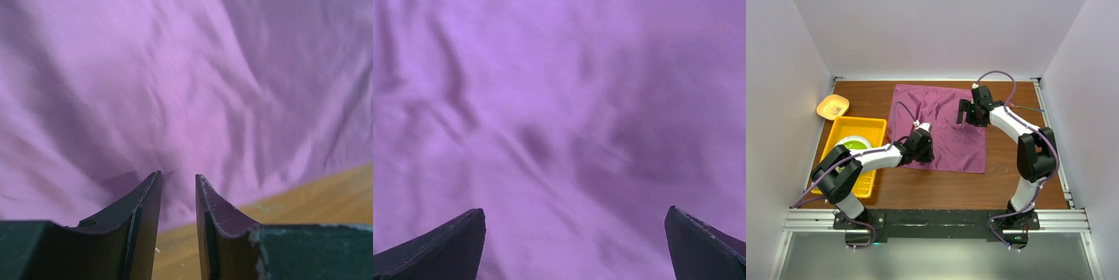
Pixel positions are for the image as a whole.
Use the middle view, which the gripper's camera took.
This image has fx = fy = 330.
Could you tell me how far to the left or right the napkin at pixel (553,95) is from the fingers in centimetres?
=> 1.3 centimeters left
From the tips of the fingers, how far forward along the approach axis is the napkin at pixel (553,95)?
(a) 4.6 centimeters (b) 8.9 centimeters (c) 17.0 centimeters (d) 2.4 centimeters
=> (b) 8.9 centimeters
